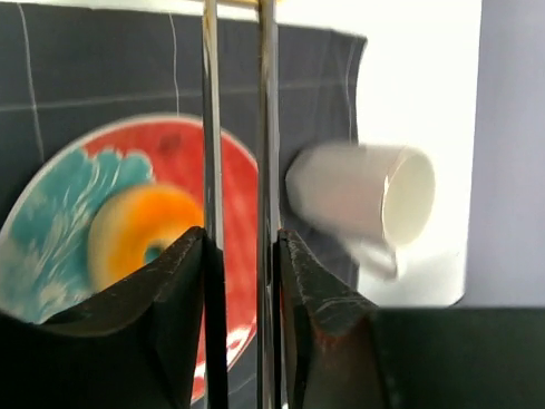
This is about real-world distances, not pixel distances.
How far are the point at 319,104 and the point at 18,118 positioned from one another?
0.258m

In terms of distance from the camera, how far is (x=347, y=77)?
0.431 meters

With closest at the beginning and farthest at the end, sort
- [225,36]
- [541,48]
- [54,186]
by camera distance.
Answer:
[54,186]
[225,36]
[541,48]

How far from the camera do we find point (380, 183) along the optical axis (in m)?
0.317

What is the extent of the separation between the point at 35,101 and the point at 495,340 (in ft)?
0.895

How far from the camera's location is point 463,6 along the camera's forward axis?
57.2cm

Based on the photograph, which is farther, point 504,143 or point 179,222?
point 504,143

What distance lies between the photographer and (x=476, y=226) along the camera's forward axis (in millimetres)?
741

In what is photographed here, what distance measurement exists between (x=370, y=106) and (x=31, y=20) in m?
0.335

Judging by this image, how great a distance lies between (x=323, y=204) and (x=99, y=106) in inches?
7.32

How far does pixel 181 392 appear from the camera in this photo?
97 mm

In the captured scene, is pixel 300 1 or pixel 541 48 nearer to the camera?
pixel 300 1

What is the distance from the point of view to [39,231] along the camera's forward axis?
24.6 centimetres

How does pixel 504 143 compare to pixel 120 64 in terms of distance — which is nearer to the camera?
pixel 120 64

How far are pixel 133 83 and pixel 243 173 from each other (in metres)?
0.105

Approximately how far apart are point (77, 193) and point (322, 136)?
0.787 ft

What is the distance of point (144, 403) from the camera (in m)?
0.069

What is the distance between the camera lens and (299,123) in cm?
39.8

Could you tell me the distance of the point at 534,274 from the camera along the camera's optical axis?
69.6 cm

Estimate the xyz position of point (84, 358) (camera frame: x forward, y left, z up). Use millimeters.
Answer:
(47, 20, -17)

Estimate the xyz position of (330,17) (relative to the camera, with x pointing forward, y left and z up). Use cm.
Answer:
(40.6, -5.4, 17.6)

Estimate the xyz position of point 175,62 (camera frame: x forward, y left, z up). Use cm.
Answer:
(30.4, 6.9, 10.0)

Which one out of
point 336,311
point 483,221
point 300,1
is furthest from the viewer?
point 483,221
